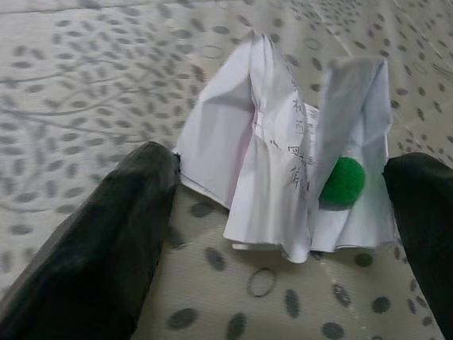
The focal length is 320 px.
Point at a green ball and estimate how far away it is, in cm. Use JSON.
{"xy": [343, 188], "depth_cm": 11.1}
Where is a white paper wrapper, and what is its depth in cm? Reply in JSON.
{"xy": [260, 151], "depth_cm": 10.3}
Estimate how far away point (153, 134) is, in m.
0.115
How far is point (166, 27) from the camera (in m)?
0.141
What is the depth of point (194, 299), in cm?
9.5
